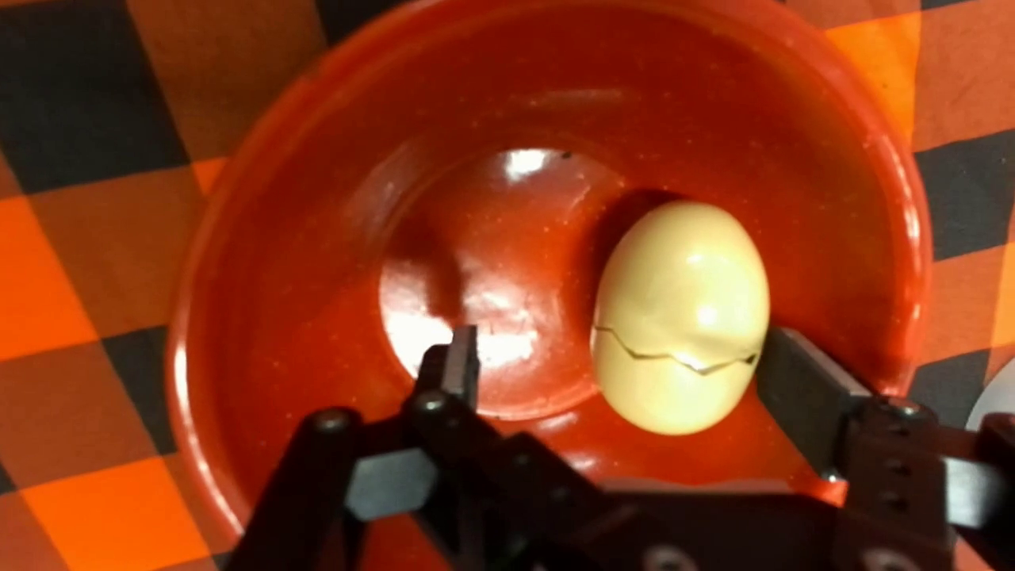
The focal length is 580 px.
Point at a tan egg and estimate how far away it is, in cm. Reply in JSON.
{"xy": [680, 317], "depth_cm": 14.0}
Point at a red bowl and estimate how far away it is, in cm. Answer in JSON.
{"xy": [186, 365], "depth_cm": 12.2}
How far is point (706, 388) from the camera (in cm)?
14.4
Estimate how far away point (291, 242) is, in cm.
13.8
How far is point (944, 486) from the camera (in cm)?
9.0
